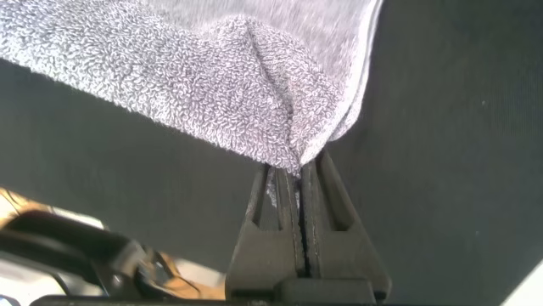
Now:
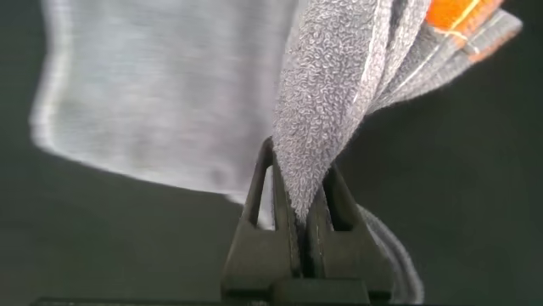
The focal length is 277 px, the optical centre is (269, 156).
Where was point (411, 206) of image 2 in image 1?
[452, 77]
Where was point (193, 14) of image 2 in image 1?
out of view
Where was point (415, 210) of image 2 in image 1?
[454, 82]
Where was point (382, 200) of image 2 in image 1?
[423, 65]
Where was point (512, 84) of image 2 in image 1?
out of view
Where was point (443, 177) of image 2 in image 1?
[492, 47]
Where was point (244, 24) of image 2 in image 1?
out of view
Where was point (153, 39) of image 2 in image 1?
out of view
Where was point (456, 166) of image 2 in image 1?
[510, 35]
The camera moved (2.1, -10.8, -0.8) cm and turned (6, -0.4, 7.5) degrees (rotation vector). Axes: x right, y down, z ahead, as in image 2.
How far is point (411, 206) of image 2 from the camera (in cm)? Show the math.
Same point in image 1: (452, 77)
Lens distortion: small
Corrected for the turn = (452, 77) rotated by (-6, 0.4, -7.5) degrees = (440, 85)
Shift in y = 85 - 206 = -121 px
Pixels from centre = 85 - 156 = -71 px
Depth = (focal length × move down - pixels from centre × move ahead) / shift = (277 × (-10.8) - (-71) × (-0.8)) / (-121) = (-2991.6 - 56.8) / (-121) = -3048.4 / (-121) = 25.2 cm
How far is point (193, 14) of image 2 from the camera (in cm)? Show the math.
Same point in image 1: out of view, so can't triangulate
Depth by eye ≈ 20.4 cm
